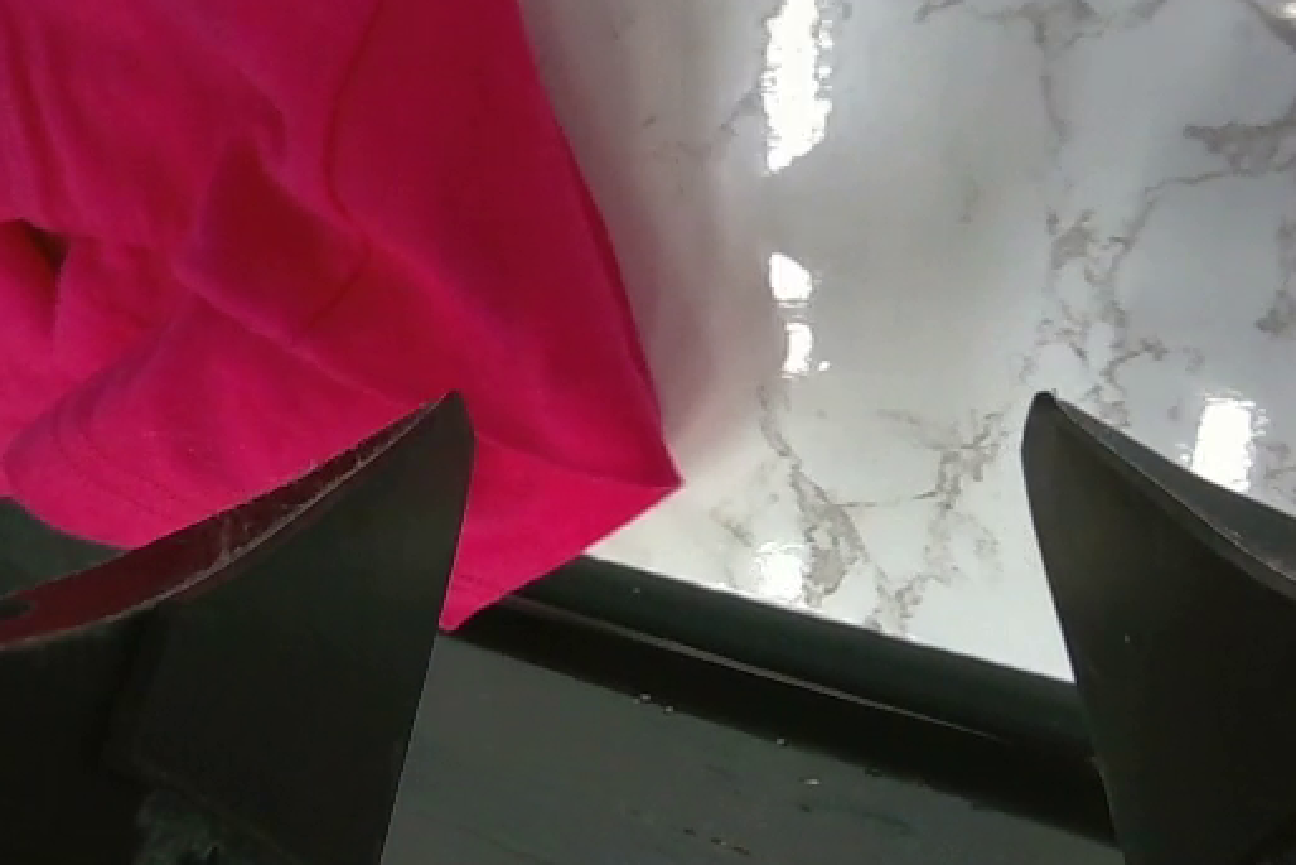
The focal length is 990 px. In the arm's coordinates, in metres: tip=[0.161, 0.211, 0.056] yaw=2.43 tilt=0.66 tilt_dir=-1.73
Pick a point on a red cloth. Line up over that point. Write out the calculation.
Red cloth: pixel (271, 197)
Going straight down, the gripper lands at: (837, 327)
Offset right in the image ≈ -0.097 m
Offset up in the image ≈ 0.027 m
Image right, in the arm's axes = (cos(yaw), sin(yaw)) = (cos(2.43), sin(2.43)) = (-0.757, 0.653)
Image up, in the arm's axes = (-sin(yaw), cos(yaw)) = (-0.653, -0.757)
Move = offset right · image right + offset up · image up = -0.097 · (-0.757, 0.653) + 0.027 · (-0.653, -0.757) = (0.056, -0.084) m
Target = tip + move = (0.161, 0.211) + (0.056, -0.084) = (0.217, 0.127) m
Length of the move = √(0.056² + (-0.084)²) = 0.101 m
Lined up before moving (within 0.02 m)? 0.101 ≥ 0.02, so no
